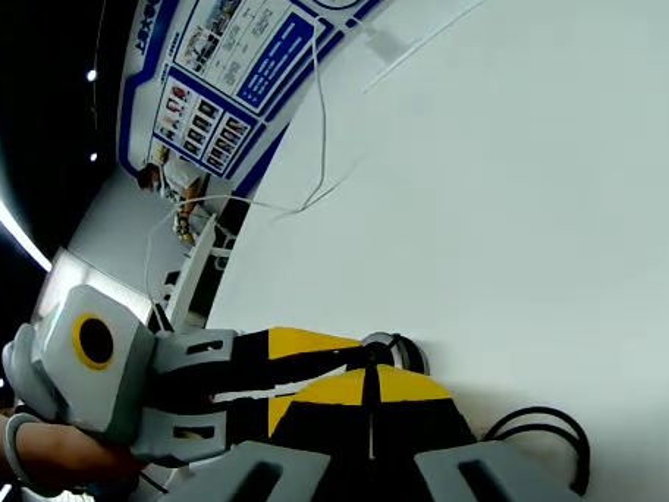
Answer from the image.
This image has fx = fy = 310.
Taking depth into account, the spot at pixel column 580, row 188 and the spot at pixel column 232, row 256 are 653 mm apart.
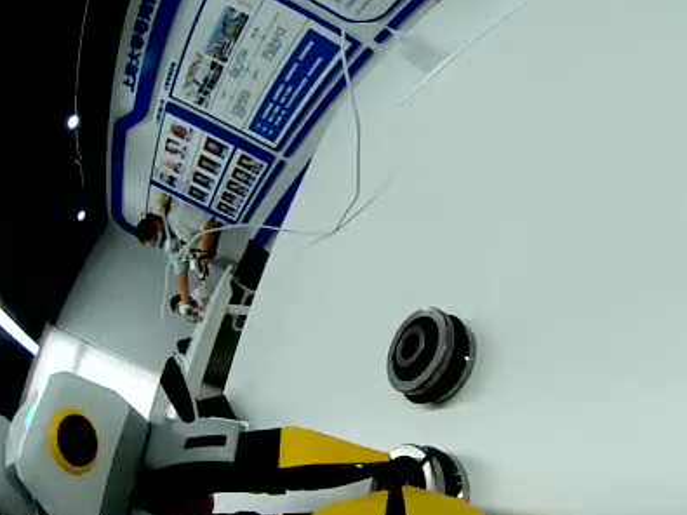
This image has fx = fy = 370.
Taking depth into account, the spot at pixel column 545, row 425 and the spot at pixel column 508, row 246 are 91 mm apart.
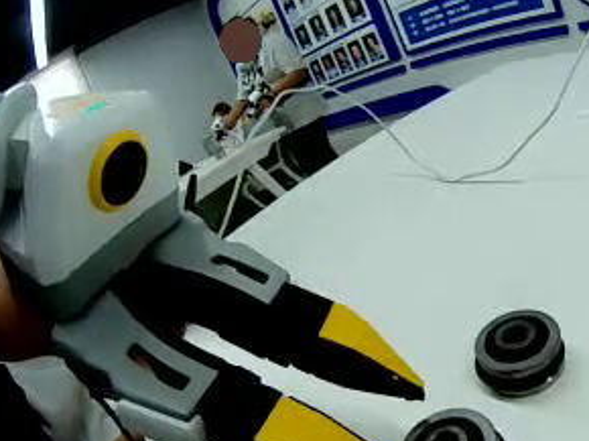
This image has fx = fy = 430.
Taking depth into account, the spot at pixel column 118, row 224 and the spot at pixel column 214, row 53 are 4772 mm apart.
